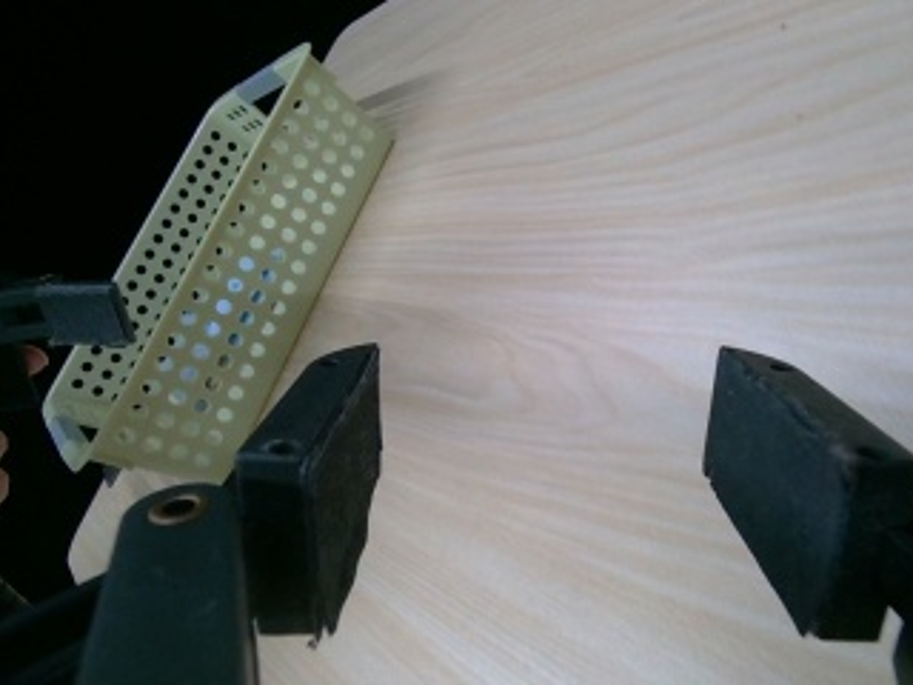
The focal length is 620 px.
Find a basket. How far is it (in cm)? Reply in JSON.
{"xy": [155, 403], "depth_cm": 35.6}
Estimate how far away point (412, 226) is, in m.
0.369
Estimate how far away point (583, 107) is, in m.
0.302
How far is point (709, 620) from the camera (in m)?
0.163
